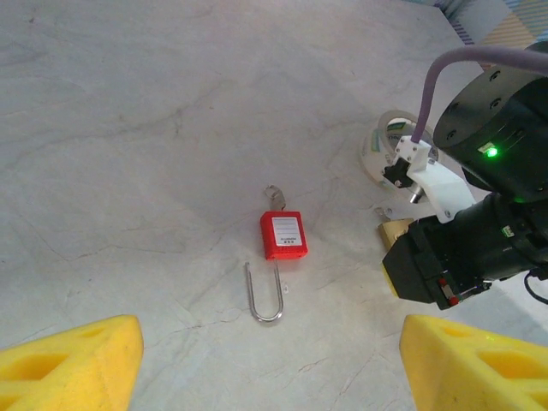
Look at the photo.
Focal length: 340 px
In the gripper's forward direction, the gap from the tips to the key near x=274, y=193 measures 270 millimeters.
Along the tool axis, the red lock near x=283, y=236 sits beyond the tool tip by 213 millimeters.
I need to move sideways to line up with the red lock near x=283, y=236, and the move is 14 millimeters right.
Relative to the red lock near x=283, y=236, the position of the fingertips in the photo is lower.
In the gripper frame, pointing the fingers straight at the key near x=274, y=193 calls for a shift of 6 millimeters right and 77 millimeters down.
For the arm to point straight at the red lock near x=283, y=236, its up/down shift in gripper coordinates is 97 millimeters down.
